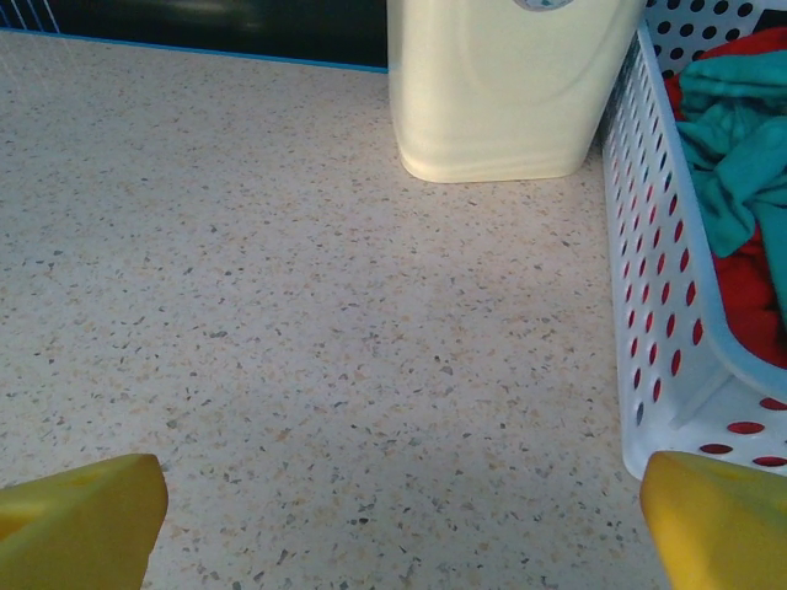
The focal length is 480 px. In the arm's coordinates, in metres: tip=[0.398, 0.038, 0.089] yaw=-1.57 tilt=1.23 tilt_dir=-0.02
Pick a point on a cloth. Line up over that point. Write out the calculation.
Cloth: at (731, 98)
Spot straight below the gripper: (392, 583)
Error right in the image ~ 0.178 m
Error up in the image ~ 0.213 m
Image right, in the arm's axes = (cos(yaw), sin(yaw)) = (cos(-1.57), sin(-1.57)) = (0.001, -1.000)
Image up, in the arm's axes = (-sin(yaw), cos(yaw)) = (1.000, 0.001)
Move = error right * image right + error up * image up = 0.178 * (0.001, -1.000) + 0.213 * (1.000, 0.001) = (0.213, -0.178) m
Goal = tip + move = (0.398, 0.038) + (0.213, -0.178) = (0.611, -0.140) m
Length of the move = sqrt(0.213**2 + (-0.178)**2) = 0.278 m
Lined up to begin with (within 0.02 m)? 0.278 >= 0.02, so no
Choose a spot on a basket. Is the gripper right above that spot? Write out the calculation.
Basket: at (697, 393)
Spot straight below the gripper: (392, 583)
Error right in the image ~ 0.080 m
Error up in the image ~ 0.030 m
Image right, in the arm's axes = (cos(yaw), sin(yaw)) = (cos(-1.57), sin(-1.57)) = (0.001, -1.000)
Image up, in the arm's axes = (-sin(yaw), cos(yaw)) = (1.000, 0.001)
Move = error right * image right + error up * image up = 0.080 * (0.001, -1.000) + 0.030 * (1.000, 0.001) = (0.030, -0.080) m
Goal = tip + move = (0.398, 0.038) + (0.030, -0.080) = (0.428, -0.042) m
Length of the move = sqrt(0.030**2 + (-0.080)**2) = 0.085 m
Lined up (within 0.02 m)? 0.085 >= 0.02, so no
